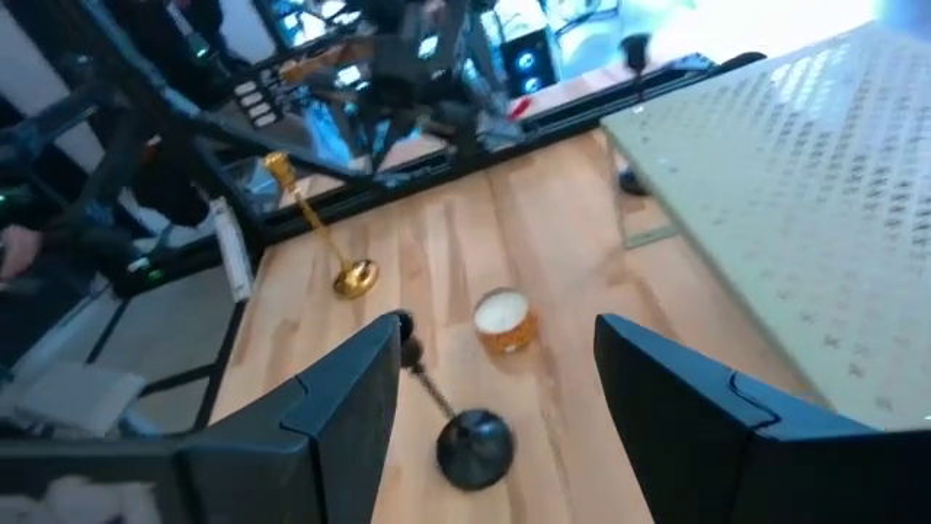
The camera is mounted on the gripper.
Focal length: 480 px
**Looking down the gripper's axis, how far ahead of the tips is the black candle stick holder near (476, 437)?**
Approx. 218 millimetres

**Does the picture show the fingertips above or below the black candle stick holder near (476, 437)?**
Above

